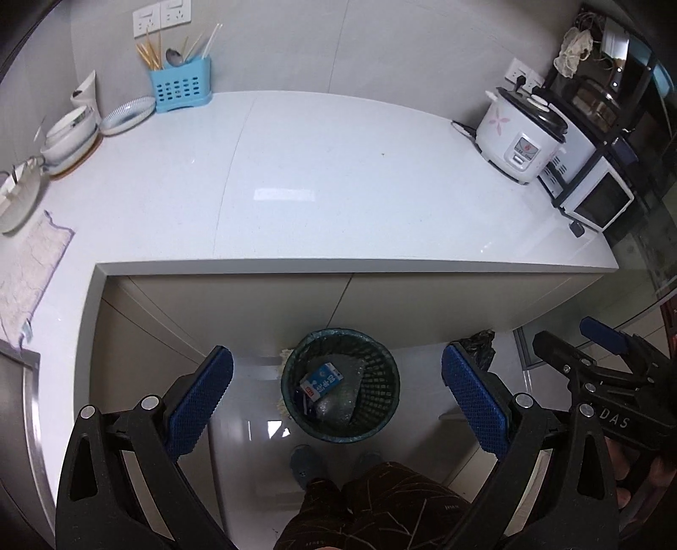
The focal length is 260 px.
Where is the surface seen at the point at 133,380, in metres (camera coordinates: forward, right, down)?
(0.367, -0.400, 0.203)

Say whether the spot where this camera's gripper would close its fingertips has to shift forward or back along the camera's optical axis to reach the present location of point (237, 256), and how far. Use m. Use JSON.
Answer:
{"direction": "forward", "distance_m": 0.160}

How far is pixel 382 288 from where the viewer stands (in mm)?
462

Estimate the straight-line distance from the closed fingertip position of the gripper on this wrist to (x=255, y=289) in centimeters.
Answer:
28.9

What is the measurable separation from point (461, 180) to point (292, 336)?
583 millimetres

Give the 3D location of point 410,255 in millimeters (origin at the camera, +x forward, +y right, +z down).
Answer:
(354, 102, -30)

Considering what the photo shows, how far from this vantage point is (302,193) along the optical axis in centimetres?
35.7

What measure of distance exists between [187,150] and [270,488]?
1.156 metres

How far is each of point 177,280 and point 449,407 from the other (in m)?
1.288

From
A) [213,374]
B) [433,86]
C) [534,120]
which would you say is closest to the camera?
[213,374]

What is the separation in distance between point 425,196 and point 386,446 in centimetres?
104.6

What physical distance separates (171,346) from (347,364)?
48.7 cm

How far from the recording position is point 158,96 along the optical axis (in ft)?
1.244

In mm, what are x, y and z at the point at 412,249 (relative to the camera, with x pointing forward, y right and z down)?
(361, 108, -40)

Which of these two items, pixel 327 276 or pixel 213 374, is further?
pixel 327 276

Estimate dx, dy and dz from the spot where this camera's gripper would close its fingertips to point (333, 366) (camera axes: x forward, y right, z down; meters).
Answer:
(0.557, -0.010, 0.208)

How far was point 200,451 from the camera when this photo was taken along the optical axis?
2.240ft

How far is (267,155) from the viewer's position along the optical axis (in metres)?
0.378

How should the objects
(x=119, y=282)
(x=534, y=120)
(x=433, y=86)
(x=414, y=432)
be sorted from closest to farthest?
(x=119, y=282) → (x=534, y=120) → (x=433, y=86) → (x=414, y=432)

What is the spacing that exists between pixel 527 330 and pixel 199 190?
1746 mm

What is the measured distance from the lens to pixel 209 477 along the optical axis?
70.0 centimetres

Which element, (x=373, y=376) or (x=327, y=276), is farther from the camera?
(x=373, y=376)

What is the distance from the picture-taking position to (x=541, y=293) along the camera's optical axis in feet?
2.441

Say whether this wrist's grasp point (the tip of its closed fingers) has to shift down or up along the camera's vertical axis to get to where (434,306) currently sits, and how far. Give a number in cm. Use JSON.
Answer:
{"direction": "down", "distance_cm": 3.8}

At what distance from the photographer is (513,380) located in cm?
125.3

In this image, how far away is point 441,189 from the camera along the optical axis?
17.76 inches

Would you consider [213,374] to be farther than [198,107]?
No
